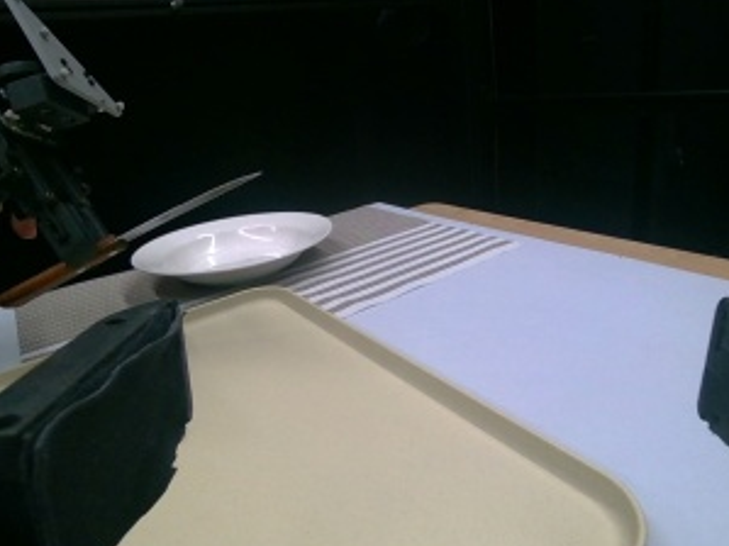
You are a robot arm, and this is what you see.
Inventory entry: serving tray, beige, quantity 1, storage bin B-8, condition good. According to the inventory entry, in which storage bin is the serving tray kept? Bin B-8
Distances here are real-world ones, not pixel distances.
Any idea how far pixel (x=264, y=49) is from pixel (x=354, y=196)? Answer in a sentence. Taking depth into account, pixel (x=264, y=49) and pixel (x=354, y=196) are 0.319 m apart.
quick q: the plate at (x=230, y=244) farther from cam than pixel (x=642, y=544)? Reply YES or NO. YES
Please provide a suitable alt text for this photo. A robot's wrist camera views a beige tray and a white dish on a table, while another robotic arm holds a knife at the left.
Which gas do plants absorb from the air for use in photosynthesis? Carbon dioxide
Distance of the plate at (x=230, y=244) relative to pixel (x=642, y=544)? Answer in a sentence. The direct distance between pixel (x=642, y=544) and the plate at (x=230, y=244) works out to 0.540 m.
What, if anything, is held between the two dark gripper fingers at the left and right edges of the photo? Nothing is held between the two dark gripper fingers.
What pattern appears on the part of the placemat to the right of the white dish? Grey and white stripes
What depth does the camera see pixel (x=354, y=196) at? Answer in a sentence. Seen from the camera, pixel (x=354, y=196) lies at a depth of 1.093 m.
